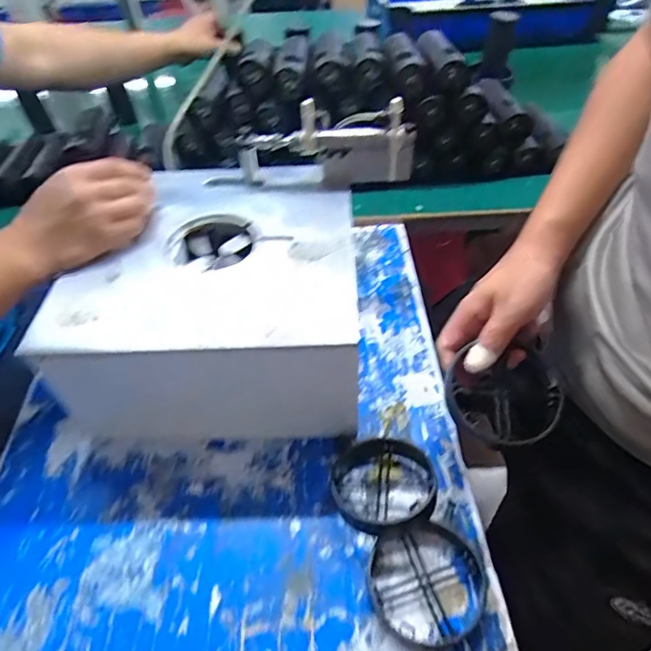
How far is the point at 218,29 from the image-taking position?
95.9 centimetres

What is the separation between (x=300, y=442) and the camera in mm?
528

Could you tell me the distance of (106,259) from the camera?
50.1cm

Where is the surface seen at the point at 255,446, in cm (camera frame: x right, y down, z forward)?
(-7.8, 13.3, 52.8)

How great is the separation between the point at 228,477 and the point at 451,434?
245 millimetres

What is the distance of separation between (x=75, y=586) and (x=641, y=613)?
520 mm

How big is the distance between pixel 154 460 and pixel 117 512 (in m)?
0.06

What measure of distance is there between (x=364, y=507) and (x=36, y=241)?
41.0cm

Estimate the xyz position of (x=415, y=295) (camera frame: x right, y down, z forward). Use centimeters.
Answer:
(12.6, -4.2, 67.4)

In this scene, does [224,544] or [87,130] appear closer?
[224,544]

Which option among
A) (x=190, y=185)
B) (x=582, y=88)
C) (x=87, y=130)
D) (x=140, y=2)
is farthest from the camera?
(x=140, y=2)

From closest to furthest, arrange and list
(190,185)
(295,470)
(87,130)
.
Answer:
(295,470) → (190,185) → (87,130)

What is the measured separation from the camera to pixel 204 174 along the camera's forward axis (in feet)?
1.99

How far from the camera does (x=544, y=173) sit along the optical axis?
859 mm

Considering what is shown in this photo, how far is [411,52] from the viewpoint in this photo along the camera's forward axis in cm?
73.2

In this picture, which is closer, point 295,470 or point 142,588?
point 142,588

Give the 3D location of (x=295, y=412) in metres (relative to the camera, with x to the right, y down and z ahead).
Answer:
(-0.030, 0.089, 0.489)

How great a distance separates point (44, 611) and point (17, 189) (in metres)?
0.70

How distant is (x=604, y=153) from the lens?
0.42 meters

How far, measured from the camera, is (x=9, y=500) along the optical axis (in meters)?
0.49

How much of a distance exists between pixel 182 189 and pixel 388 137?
25.4 centimetres

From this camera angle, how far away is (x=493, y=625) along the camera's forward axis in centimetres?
40.4
